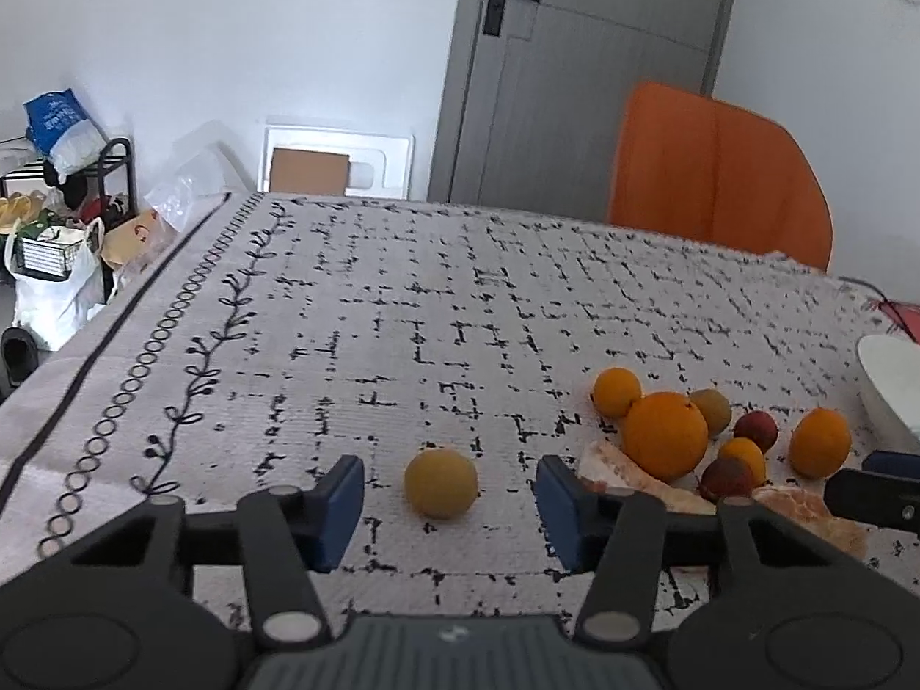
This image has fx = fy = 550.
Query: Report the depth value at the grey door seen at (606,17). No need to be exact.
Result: About 145 cm
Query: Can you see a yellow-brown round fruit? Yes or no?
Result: Yes
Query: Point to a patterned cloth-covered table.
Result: (386,318)
